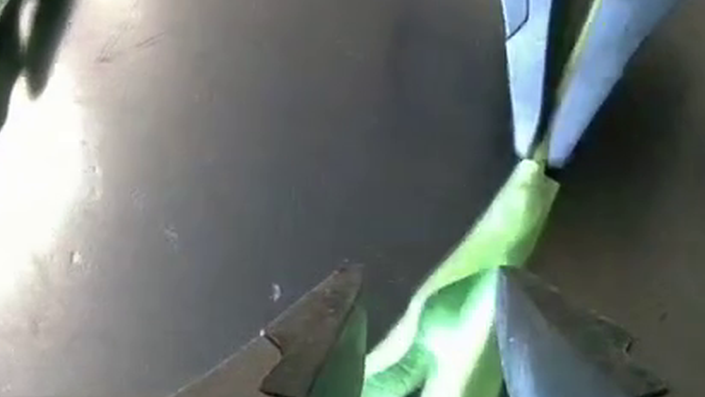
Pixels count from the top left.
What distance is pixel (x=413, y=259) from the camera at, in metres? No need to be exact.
From where the picture was taken, pixel (x=413, y=259) is about 0.16m away.
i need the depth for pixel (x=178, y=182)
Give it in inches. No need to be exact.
From the viewpoint of this photo, pixel (x=178, y=182) is 8in away.
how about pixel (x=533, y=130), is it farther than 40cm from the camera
No.
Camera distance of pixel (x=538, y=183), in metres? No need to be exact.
Relative to the camera, pixel (x=538, y=183) sits at a depth of 0.15m.
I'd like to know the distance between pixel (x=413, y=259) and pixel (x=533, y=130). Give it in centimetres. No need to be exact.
The estimated distance from pixel (x=533, y=130) to pixel (x=413, y=259) is 5cm.
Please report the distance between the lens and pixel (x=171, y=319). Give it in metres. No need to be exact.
The estimated depth of pixel (x=171, y=319) from the camera is 0.18m.
